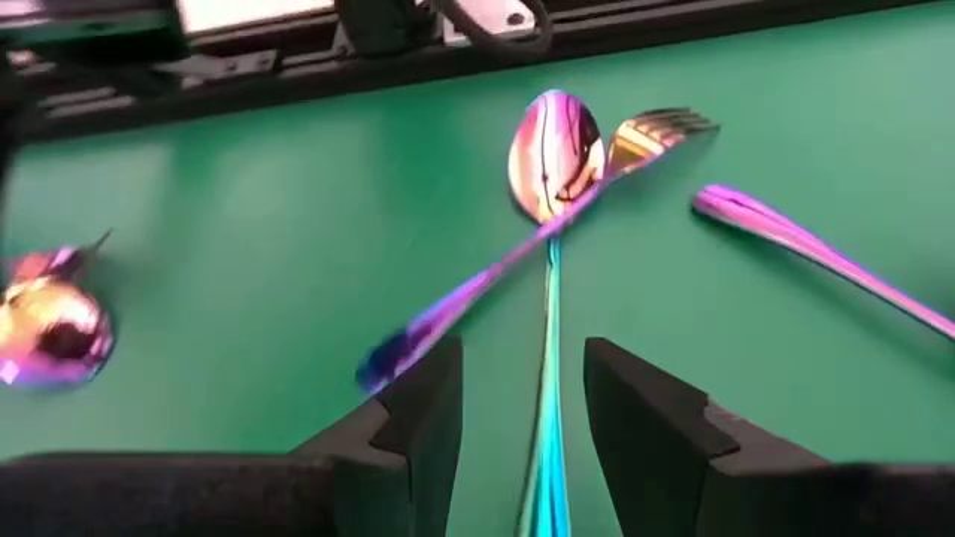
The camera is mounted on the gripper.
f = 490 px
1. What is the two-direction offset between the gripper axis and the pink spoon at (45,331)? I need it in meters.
left by 0.194 m, down by 0.039 m
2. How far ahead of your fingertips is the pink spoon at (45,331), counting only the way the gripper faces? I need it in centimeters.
8.4 cm
